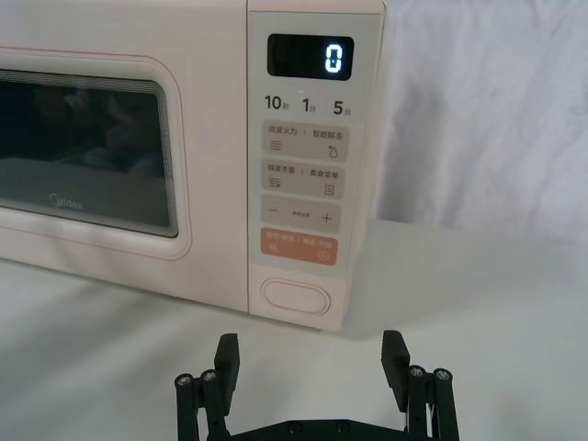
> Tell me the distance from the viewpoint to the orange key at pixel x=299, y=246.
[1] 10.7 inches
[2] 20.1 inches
[1] 10.7 inches
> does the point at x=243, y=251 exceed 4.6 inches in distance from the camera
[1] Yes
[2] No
[1] Yes
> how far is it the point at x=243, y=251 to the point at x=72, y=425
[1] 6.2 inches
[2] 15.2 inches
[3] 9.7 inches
[1] 6.2 inches
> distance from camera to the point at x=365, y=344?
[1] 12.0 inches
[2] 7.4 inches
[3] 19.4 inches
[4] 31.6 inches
[1] 12.0 inches
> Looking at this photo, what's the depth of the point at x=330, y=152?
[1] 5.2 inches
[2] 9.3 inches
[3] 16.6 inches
[2] 9.3 inches
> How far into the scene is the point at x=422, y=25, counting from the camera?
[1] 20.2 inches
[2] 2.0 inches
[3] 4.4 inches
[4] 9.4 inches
[1] 20.2 inches
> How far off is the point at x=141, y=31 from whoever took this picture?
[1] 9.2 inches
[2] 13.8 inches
[1] 9.2 inches
